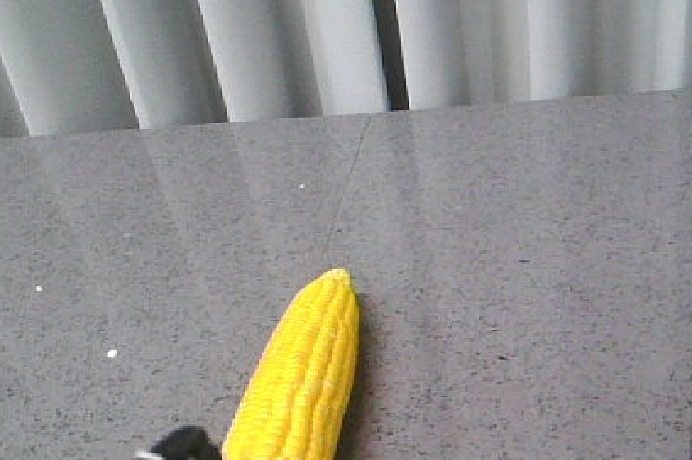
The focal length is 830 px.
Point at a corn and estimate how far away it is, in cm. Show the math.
Position in the image: (280, 442)
Edge pixels: (249, 386), (342, 415)
Size in the image = √((342 − 249)² + (415 − 386)²) = 97 px
Actual size ≈ 4.5 cm
Distance from the camera = focal length × actual size ÷ size in the image = 830 × 4.5 ÷ 97 = 38.5 cm
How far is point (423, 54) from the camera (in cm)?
74.8
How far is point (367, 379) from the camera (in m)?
0.452
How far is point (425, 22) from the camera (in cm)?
73.2
